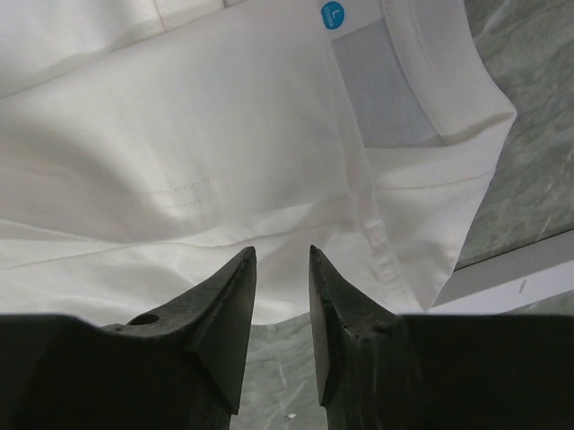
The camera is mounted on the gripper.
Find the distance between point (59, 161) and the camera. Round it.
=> Point (59, 161) sits about 14 cm away.
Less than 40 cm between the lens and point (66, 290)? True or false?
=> true
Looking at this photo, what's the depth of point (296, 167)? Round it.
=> About 15 cm.
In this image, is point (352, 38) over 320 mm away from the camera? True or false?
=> false
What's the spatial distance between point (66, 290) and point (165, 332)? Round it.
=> Straight line: 15 cm.
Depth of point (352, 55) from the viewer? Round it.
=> Roughly 13 cm from the viewpoint.
